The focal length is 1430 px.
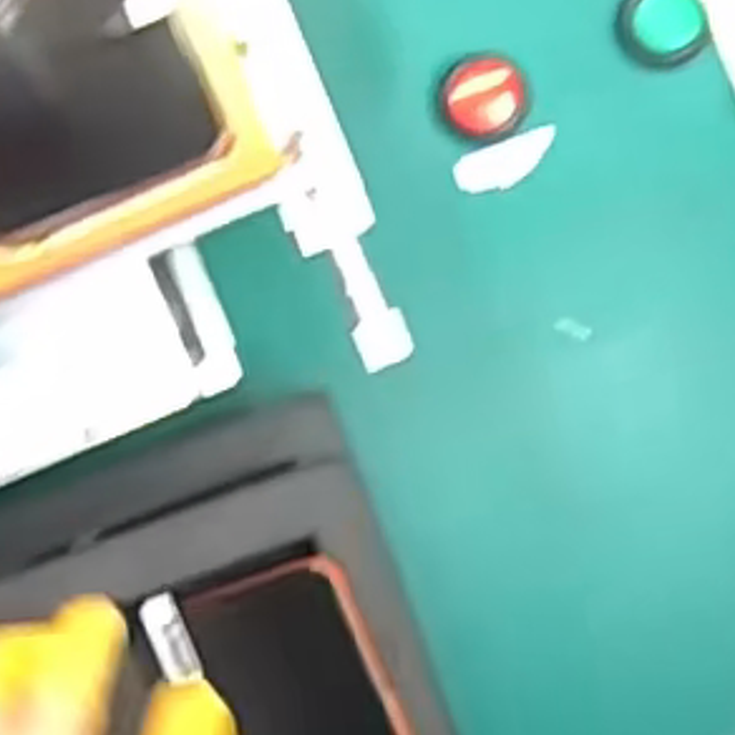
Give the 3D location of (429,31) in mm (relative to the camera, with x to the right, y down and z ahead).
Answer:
(22, -121, 517)

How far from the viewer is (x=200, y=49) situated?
38.0cm

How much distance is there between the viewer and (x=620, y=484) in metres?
0.53

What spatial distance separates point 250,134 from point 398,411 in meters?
0.16

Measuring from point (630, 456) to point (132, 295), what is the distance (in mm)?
202

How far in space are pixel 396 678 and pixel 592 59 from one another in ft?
0.75

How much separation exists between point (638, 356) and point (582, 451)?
0.131 feet

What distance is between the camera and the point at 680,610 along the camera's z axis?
52.9cm

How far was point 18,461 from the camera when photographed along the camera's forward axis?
0.42 meters

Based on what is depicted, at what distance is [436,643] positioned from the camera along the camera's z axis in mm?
516

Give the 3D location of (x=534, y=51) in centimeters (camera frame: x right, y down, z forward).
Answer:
(5.9, -11.4, 51.9)

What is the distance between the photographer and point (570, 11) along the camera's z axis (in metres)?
0.52

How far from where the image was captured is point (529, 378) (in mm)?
526

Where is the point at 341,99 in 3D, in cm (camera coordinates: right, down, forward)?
(-1.0, -9.7, 51.3)

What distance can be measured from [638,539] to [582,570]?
23mm

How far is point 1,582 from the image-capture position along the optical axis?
0.47 meters

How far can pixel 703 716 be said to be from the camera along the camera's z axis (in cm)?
52.6

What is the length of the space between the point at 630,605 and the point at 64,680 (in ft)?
0.78
